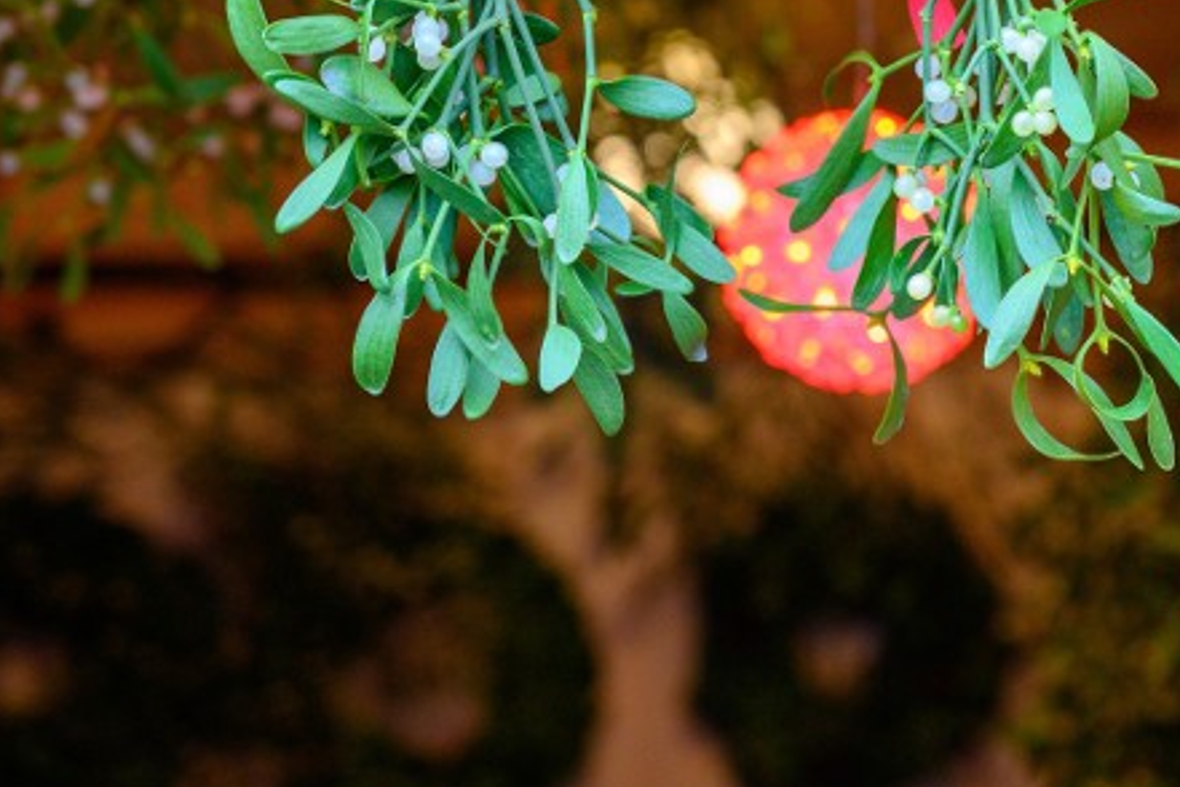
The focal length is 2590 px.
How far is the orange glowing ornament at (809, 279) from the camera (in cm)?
245.5
